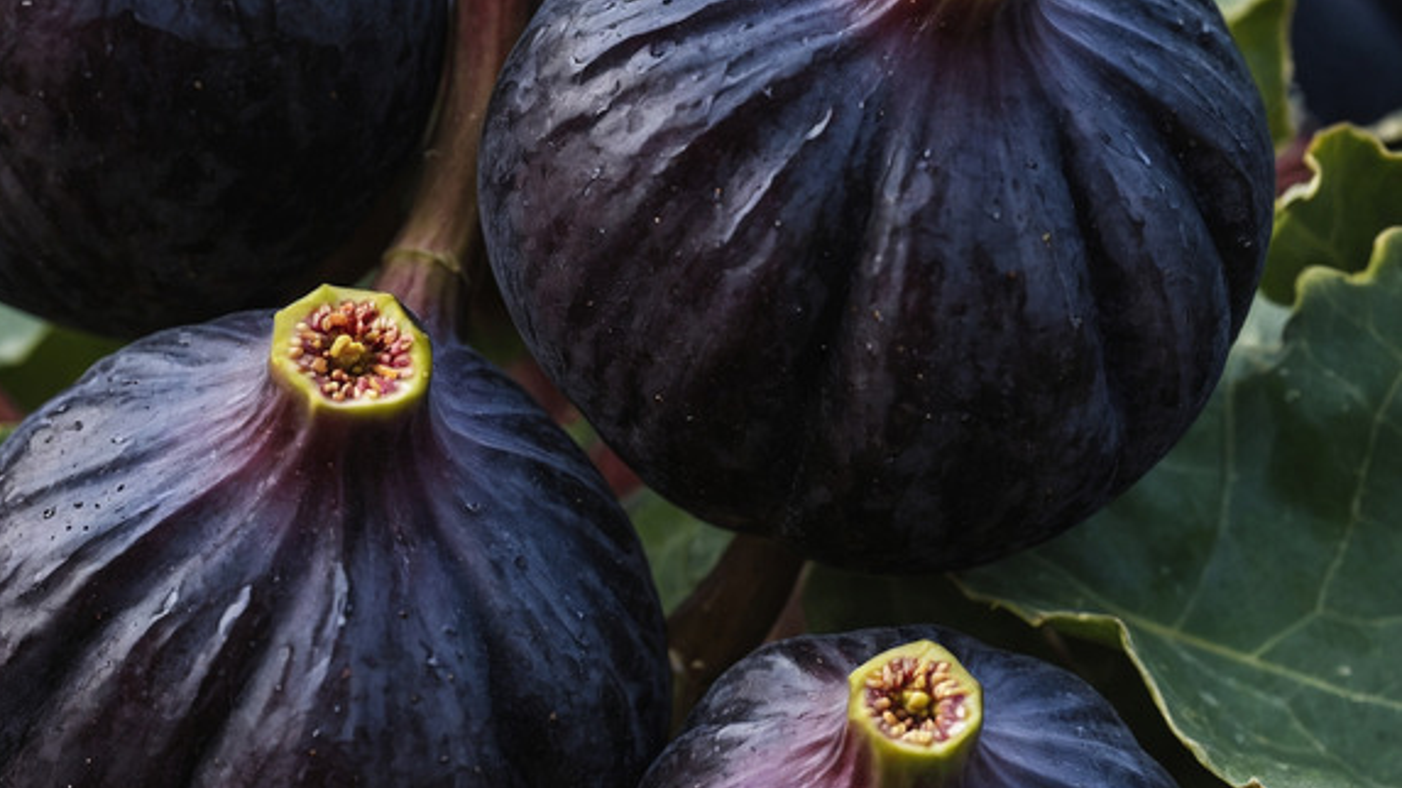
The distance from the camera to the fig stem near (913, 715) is 23.7 cm.
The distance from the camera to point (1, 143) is 26.9 cm.
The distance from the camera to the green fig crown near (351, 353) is 24.7 cm.
